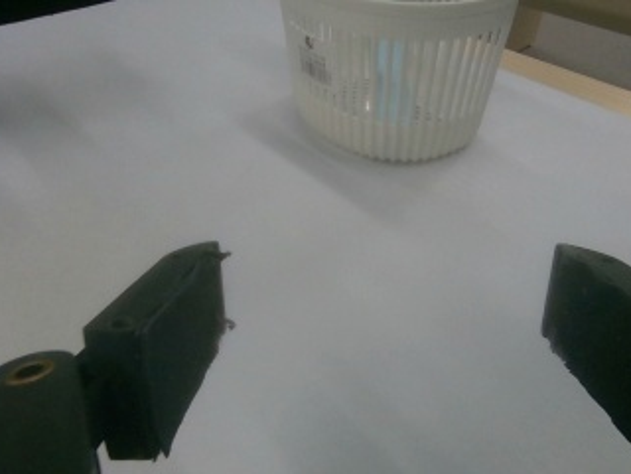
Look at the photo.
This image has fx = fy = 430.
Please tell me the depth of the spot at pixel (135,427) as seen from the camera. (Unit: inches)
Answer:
2.7
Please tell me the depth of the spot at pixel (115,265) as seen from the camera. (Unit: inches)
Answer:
9.2
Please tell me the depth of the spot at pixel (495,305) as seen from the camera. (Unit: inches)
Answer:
8.1
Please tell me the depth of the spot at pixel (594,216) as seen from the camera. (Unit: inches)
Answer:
9.7
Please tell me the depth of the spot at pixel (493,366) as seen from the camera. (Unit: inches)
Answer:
7.2
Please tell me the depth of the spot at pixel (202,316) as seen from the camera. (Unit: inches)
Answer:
3.4
